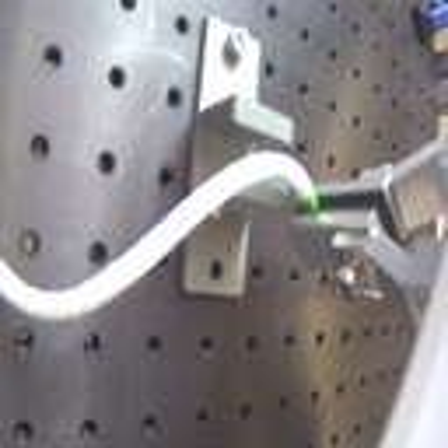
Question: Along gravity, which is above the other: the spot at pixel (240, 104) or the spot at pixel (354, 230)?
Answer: spot at pixel (354, 230)

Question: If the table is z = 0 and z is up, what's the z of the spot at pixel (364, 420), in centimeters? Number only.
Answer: 0.0

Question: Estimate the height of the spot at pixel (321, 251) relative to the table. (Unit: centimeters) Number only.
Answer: 4.6

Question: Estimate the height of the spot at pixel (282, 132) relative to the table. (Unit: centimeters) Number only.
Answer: 2.9

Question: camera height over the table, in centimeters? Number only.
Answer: 12.9

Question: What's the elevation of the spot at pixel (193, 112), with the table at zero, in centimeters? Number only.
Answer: 0.0

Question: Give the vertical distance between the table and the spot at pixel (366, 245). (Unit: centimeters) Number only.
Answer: 7.1

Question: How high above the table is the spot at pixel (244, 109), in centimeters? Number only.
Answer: 2.9

